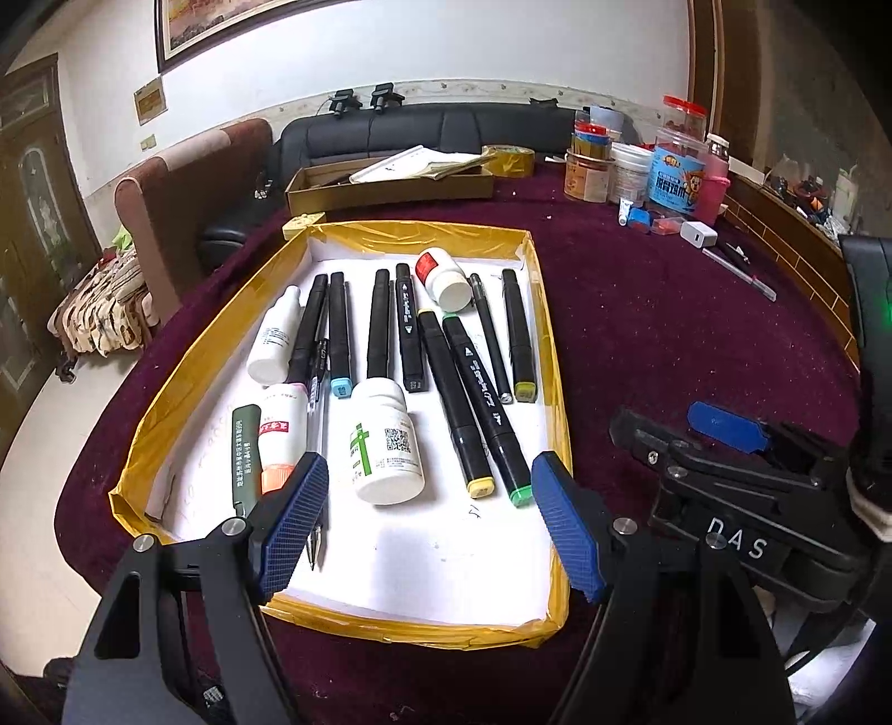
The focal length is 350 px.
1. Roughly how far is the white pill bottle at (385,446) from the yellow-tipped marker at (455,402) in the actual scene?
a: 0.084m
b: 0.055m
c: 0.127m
b
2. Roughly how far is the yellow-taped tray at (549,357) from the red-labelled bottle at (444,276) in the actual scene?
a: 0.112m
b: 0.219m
a
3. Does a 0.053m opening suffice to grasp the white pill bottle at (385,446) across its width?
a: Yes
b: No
a
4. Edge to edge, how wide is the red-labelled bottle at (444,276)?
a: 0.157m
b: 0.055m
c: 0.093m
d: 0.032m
d
